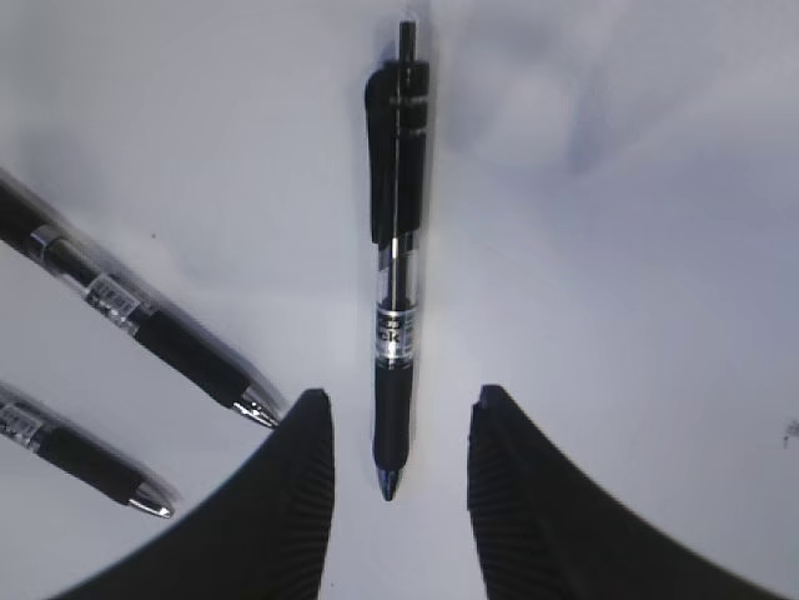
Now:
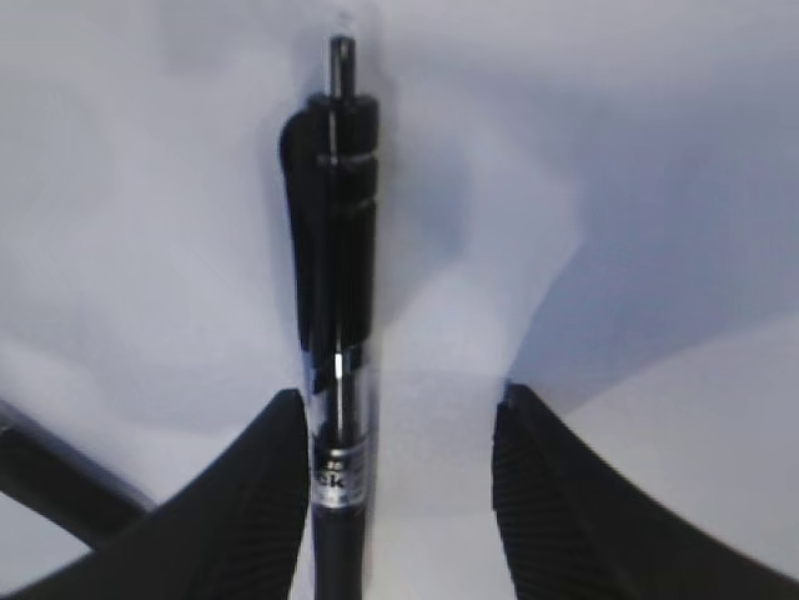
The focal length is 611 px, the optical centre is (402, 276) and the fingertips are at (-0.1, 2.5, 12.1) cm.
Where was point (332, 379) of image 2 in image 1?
[390, 260]
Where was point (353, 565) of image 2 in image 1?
[404, 412]
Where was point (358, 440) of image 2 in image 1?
[409, 307]
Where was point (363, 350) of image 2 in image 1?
[414, 236]
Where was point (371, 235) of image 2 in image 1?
[422, 155]
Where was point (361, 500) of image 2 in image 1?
[411, 356]
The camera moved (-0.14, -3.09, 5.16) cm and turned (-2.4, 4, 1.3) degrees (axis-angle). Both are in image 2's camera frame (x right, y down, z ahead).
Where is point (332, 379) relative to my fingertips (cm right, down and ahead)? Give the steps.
Same point in image 1: (390, 260)
Lens distortion: small
Corrected for the turn = (390, 260) rotated by (2.4, -4, -1.3) degrees = (346, 235)
Disparity in y = 235 − 379 = -144 px
Pixels from centre = 235 − 276 = -41 px
Depth = (focal length × move down − pixels from centre × move ahead) / disparity = (611 × (-3.09) − (-41) × 5.16) / (-144) = (-1887.99 − (-211.56)) / (-144) = -1676.43 / (-144) = 11.6 cm
Right of the camera = (x − centre x) × depth / focal length = (332 − 402) × 11.6 / 611 = -1.3 cm
Down from the camera = (y − centre y) × depth / focal length = (379 − 276) × 11.6 / 611 = 2.0 cm
Offset = (right, down, depth) − fingertips = (-1.3, 2.0, 11.6) − (-0.1, 2.5, 12.1) = (-1.2, -0.5, -0.5) cm
Between the fingers? yes
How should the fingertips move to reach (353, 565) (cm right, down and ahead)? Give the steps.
Same point in image 1: (404, 412)
Lens distortion: small
Corrected for the turn = (404, 412) rotated by (2.4, -4, -1.3) degrees = (364, 386)
Disparity in y = 386 − 565 = -179 px
Pixels from centre = 386 − 276 = 110 px
Depth = (focal length × move down − pixels from centre × move ahead) / disparity = (611 × (-3.09) − 110 × 5.16) / (-179) = (-1887.99 − 567.6) / (-179) = -2455.59 / (-179) = 13.7 cm
Right of the camera = (x − centre x) × depth / focal length = (353 − 402) × 13.7 / 611 = -1.1 cm
Down from the camera = (y − centre y) × depth / focal length = (565 − 276) × 13.7 / 611 = 6.5 cm
Offset = (right, down, depth) − fingertips = (-1.1, 6.5, 13.7) − (-0.1, 2.5, 12.1) = (-1.0, 4.0, 1.6) cm
Between the fingers? no
